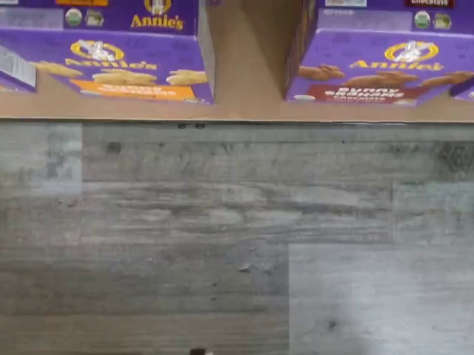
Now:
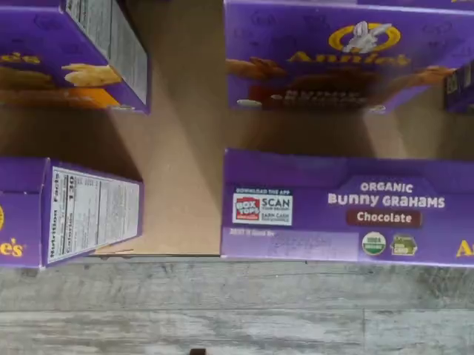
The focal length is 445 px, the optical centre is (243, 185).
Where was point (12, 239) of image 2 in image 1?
[176, 17]
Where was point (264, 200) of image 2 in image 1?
out of view
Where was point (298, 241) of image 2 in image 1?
[370, 19]
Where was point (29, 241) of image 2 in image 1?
[187, 19]
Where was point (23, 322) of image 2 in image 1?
[109, 190]
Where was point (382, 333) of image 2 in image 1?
[407, 200]
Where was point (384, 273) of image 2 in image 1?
[409, 151]
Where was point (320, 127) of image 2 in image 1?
hidden
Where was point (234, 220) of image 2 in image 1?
[326, 4]
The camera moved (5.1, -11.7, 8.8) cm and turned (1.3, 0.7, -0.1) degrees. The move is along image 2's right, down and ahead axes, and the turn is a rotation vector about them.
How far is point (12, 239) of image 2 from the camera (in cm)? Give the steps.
In image 1: (176, 17)
Lens distortion: small
Corrected for the turn = (176, 17) rotated by (-1.3, -0.7, 0.1) degrees = (171, 28)
Parallax in y = 28 - 239 = -211 px
Pixels from centre = 28 - 185 = -157 px
Depth = (focal length × move down - pixels from centre × move ahead) / parallax = (445 × (-11.7) - (-157) × 8.8) / (-211) = (-5206.5 - (-1381.6)) / (-211) = -3824.9 / (-211) = 18.1 cm
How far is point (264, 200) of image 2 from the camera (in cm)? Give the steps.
In image 1: out of view, so can't triangulate
Depth ≈ 18.5 cm
